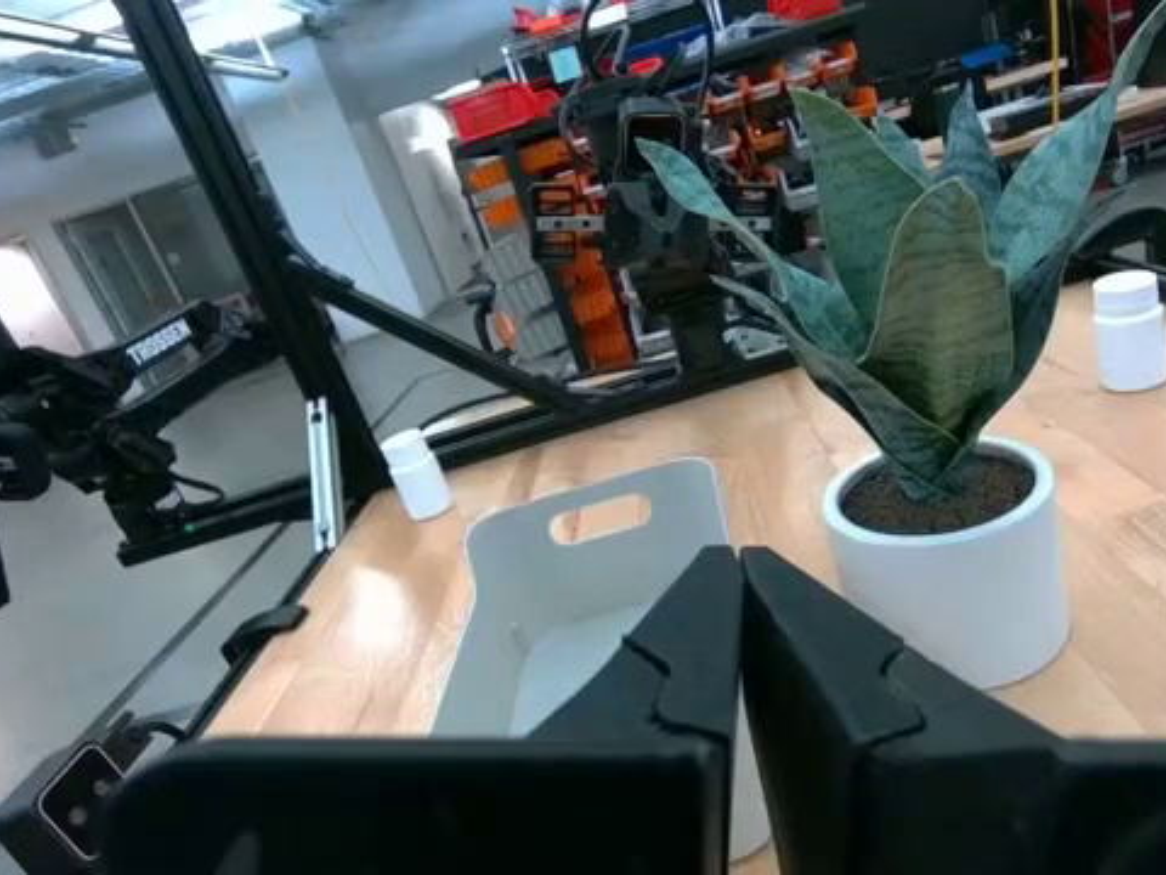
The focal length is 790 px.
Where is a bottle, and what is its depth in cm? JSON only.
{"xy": [1128, 312], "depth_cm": 48.7}
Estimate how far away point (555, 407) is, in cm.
76.3
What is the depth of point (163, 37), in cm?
64.2
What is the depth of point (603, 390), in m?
0.791
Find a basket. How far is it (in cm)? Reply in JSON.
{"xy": [508, 105], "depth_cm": 240.4}
